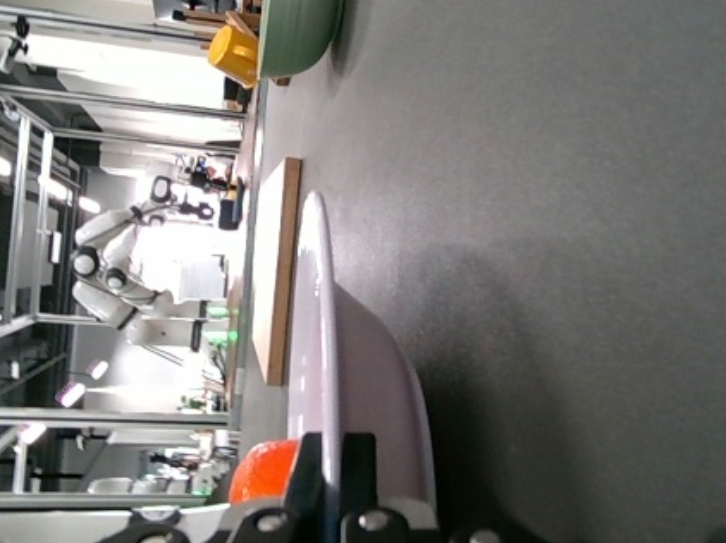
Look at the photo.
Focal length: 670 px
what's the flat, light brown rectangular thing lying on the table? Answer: it looks like a wooden board, maybe a cutting board.
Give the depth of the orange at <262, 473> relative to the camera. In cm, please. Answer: 21 cm
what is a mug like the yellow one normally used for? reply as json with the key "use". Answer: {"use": "drinking hot drinks like coffee or tea"}
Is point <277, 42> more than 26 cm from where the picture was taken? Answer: yes
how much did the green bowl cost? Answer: there's no way to tell the green bowl's price from this photo.
